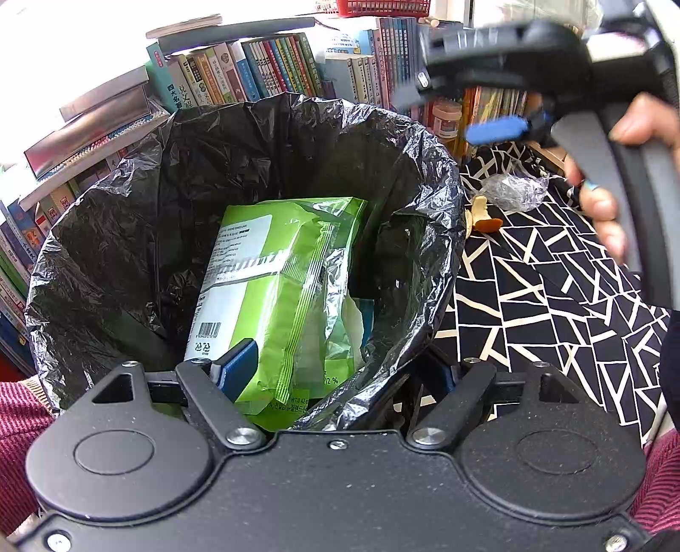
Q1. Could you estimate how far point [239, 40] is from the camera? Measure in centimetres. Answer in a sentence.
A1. Point [239, 40] appears at a camera distance of 24.1 cm.

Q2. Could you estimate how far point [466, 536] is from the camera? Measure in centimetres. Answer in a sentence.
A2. Point [466, 536] appears at a camera distance of 4.4 cm.

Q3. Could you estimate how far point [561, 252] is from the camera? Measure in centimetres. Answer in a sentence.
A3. Point [561, 252] appears at a camera distance of 44.3 cm.

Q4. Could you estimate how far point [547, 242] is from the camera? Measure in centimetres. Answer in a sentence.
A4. Point [547, 242] appears at a camera distance of 45.6 cm.

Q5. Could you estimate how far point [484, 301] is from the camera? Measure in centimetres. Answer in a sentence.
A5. Point [484, 301] appears at a camera distance of 38.3 cm.

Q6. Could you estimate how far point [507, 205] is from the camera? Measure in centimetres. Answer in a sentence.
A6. Point [507, 205] appears at a camera distance of 49.7 cm.

